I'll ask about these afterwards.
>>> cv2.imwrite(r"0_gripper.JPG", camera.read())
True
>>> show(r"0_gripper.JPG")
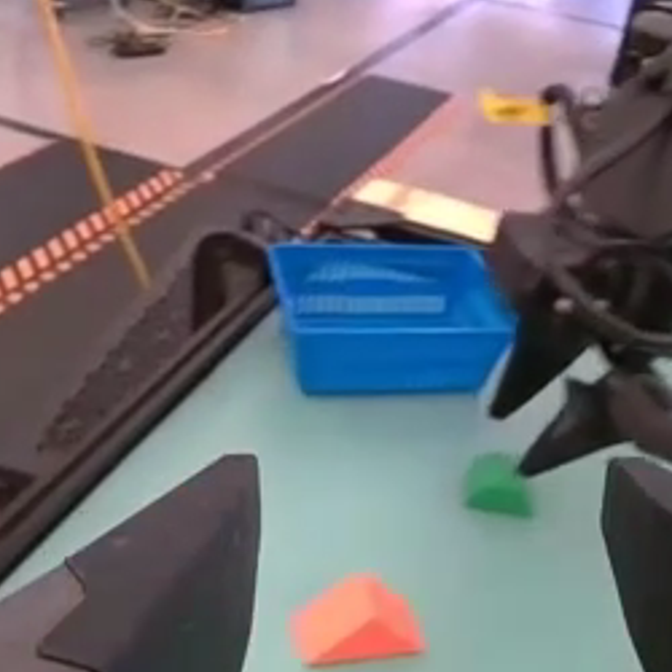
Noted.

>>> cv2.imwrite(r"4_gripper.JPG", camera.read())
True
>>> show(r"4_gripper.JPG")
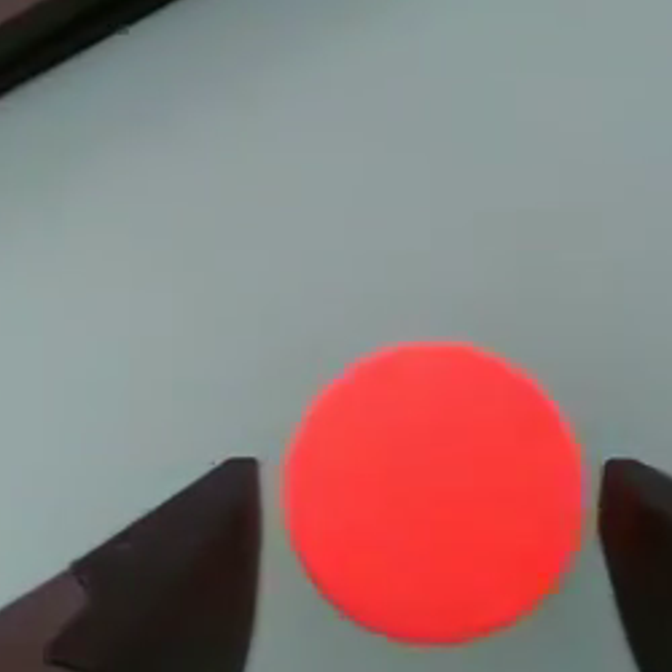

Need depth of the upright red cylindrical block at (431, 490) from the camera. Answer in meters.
0.088 metres
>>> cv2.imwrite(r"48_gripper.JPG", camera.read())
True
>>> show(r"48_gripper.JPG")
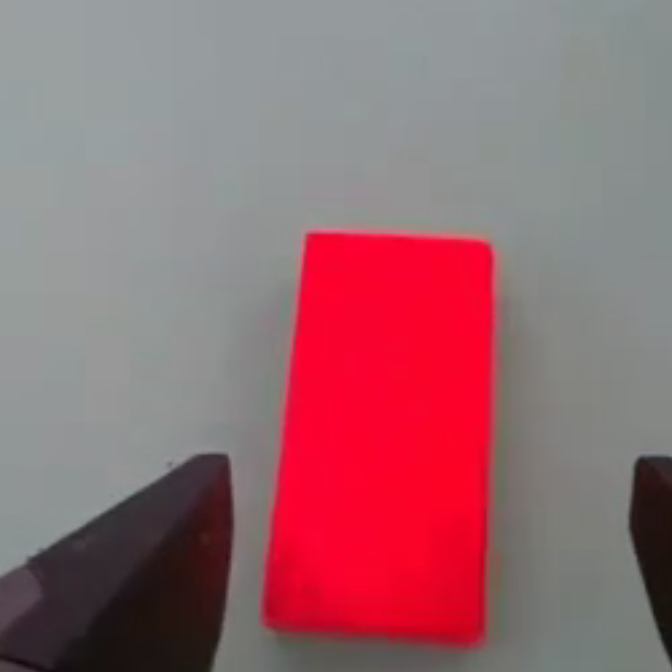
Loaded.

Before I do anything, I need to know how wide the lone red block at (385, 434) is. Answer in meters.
0.032 metres
